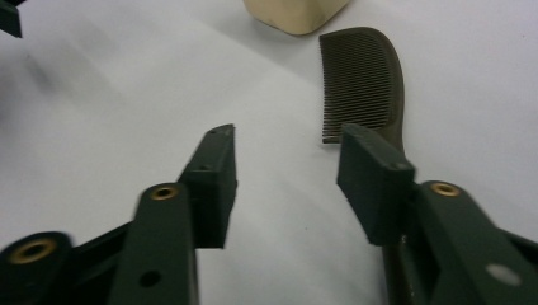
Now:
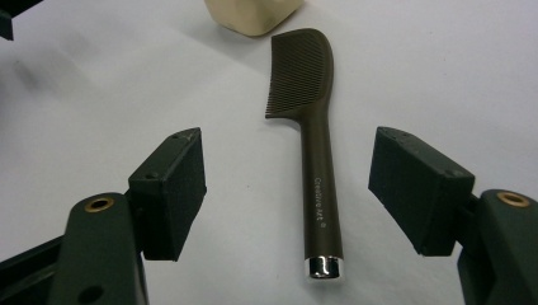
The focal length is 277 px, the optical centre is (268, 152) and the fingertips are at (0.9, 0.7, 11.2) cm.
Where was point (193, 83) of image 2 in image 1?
[229, 90]
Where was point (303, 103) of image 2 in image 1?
[371, 126]
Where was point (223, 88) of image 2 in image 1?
[266, 99]
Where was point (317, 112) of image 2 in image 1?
[391, 140]
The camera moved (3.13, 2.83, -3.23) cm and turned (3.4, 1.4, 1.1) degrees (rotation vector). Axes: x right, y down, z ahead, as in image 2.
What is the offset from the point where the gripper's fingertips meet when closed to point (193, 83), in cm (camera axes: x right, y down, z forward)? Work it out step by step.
In image 1: (229, 90)
Lens distortion: small
Without the rotation = (229, 90) rotated by (-3.4, -1.4, -1.1) degrees = (222, 108)
Disparity in x = 222 - 193 = 29 px
Pixels from centre = 222 - 268 = -46 px
Depth = (focal length * move right - pixels from centre * move ahead) / disparity = (277 * 3.13 - (-46) * (-3.23)) / 29 = (867.01 - 148.58) / 29 = 718.43 / 29 = 24.8 cm
Right of the camera = (x - centre x) * depth / focal length = (193 - 268) * 24.8 / 277 = -6.7 cm
Down from the camera = (y - centre y) * depth / focal length = (83 - 152) * 24.8 / 277 = -6.2 cm
Offset = (right, down, depth) - fingertips = (-6.7, -6.2, 24.8) - (0.9, 0.7, 11.2) = (-7.6, -6.9, 13.6) cm
Between the fingers? no
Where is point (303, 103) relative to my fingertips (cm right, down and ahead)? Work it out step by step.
In image 1: (371, 126)
Lens distortion: small
Without the rotation = (371, 126) rotated by (-3.4, -1.4, -1.1) degrees = (363, 141)
Disparity in x = 363 - 303 = 60 px
Pixels from centre = 363 - 268 = 95 px
Depth = (focal length * move right - pixels from centre * move ahead) / disparity = (277 * 3.13 - 95 * (-3.23)) / 60 = (867.01 - (-306.85)) / 60 = 1173.86 / 60 = 19.6 cm
Right of the camera = (x - centre x) * depth / focal length = (303 - 268) * 19.6 / 277 = 2.5 cm
Down from the camera = (y - centre y) * depth / focal length = (103 - 152) * 19.6 / 277 = -3.5 cm
Offset = (right, down, depth) - fingertips = (2.5, -3.5, 19.6) - (0.9, 0.7, 11.2) = (1.6, -4.2, 8.4) cm
Between the fingers? no
